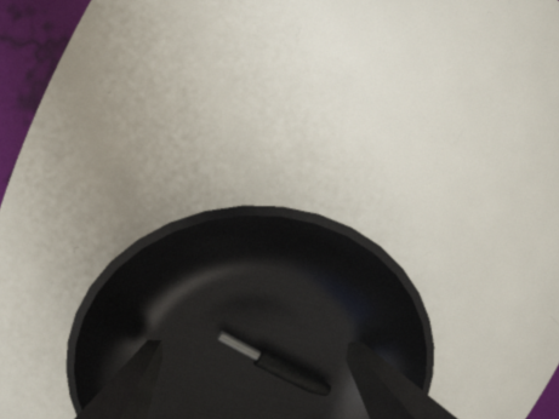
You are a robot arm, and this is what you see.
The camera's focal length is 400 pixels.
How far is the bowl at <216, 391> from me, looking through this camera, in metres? 0.153 m
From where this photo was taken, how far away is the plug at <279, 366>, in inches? 5.8 in
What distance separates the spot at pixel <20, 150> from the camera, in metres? 0.137 m
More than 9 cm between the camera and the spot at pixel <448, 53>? yes
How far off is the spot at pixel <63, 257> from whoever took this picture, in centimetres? 14.4 cm
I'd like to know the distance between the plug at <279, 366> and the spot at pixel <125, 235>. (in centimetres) 7.7 cm
